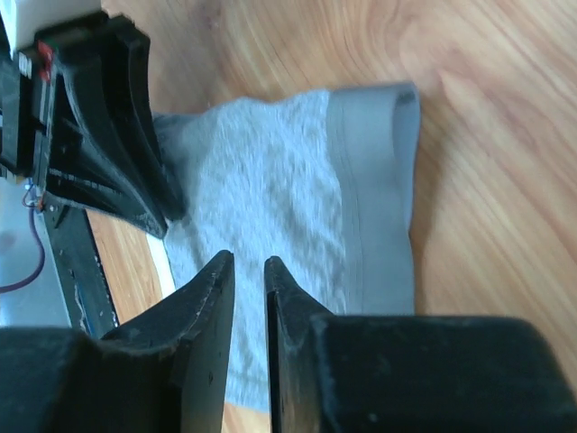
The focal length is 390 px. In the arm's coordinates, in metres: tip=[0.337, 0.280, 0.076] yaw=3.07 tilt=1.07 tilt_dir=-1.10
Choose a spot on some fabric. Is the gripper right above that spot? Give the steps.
Fabric: pixel (292, 167)
Spot straight below the gripper: (320, 250)
Error right in the image ≈ -0.015 m
Error up in the image ≈ 0.040 m
Image right, in the arm's axes = (cos(yaw), sin(yaw)) = (cos(3.07), sin(3.07)) = (-0.997, 0.072)
Image up, in the arm's axes = (-sin(yaw), cos(yaw)) = (-0.072, -0.997)
Move = error right · image right + error up · image up = -0.015 · (-0.997, 0.072) + 0.040 · (-0.072, -0.997) = (0.012, -0.041) m
New position = tip + move = (0.337, 0.280) + (0.012, -0.041) = (0.349, 0.239) m
Length of the move = √(0.012² + (-0.041)²) = 0.043 m
Lined up (within 0.02 m)? 0.043 ≥ 0.02, so no
